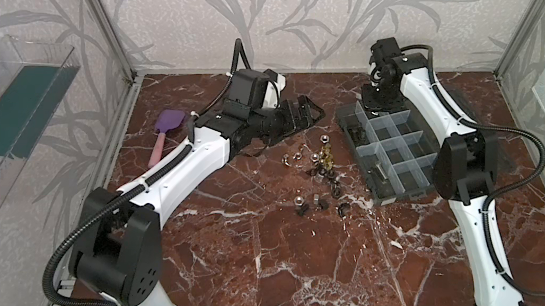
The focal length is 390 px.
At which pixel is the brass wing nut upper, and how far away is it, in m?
(328, 160), 1.024 m
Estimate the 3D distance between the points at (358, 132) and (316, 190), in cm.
20.2
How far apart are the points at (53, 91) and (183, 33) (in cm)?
51.4
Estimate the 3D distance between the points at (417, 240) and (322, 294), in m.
0.251
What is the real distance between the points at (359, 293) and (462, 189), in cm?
33.2
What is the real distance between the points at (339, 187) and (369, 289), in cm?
24.6
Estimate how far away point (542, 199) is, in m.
0.967
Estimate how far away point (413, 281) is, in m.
0.842
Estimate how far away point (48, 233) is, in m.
0.887
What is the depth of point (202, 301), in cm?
81.6
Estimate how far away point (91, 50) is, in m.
1.078
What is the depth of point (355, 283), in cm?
84.0
